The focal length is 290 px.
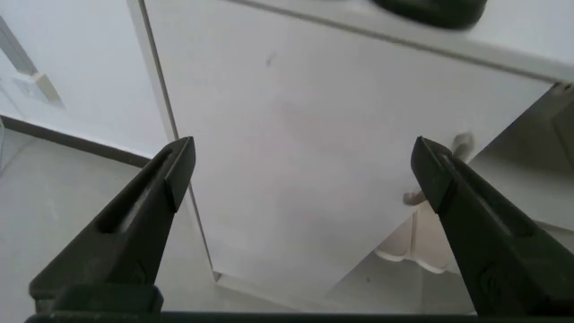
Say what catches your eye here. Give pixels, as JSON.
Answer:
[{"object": "handle", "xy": [459, 143]}]

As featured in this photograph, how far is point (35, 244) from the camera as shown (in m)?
0.707

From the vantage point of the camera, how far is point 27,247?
701 millimetres

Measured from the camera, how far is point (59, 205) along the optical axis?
76.7cm

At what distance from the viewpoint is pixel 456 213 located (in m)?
0.096

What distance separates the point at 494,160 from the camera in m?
0.331
